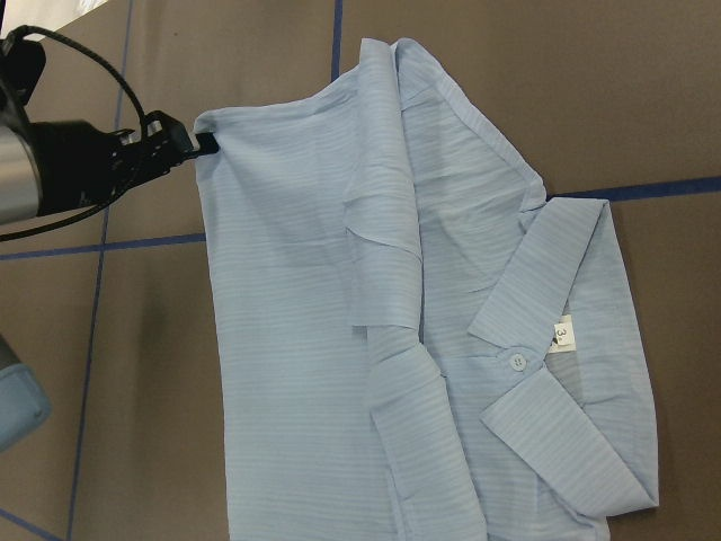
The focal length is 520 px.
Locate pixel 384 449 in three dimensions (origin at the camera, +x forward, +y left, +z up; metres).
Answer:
(0.427, -0.019, -0.148)

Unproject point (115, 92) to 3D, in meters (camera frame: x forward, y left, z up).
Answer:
(0.756, 0.358, 0.255)

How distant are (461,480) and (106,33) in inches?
31.77

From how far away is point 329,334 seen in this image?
482 mm

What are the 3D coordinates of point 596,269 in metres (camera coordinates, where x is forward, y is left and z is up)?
(0.363, -0.163, -0.001)

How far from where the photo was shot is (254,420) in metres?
0.510

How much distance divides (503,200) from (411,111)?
0.127 meters

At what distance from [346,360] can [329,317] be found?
4.4cm

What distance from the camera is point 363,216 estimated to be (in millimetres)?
457

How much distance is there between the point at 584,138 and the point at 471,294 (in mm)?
143

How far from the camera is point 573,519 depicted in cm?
34.9

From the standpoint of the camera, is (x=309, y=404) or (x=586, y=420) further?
(x=309, y=404)

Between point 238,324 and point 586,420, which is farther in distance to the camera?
point 238,324

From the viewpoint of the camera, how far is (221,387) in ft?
1.809

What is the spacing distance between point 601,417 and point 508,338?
0.081 metres

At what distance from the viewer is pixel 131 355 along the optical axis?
25.44 inches

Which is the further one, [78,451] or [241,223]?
[78,451]

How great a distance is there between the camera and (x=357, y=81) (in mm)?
498

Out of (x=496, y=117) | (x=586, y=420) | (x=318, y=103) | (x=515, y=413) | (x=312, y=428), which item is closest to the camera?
(x=586, y=420)

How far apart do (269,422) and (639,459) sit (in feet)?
1.034

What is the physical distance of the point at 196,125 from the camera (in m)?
0.575

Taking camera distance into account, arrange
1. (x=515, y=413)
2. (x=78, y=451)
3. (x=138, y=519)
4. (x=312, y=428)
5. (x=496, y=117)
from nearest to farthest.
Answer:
(x=515, y=413) < (x=496, y=117) < (x=312, y=428) < (x=138, y=519) < (x=78, y=451)

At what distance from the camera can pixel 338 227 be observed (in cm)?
49.2
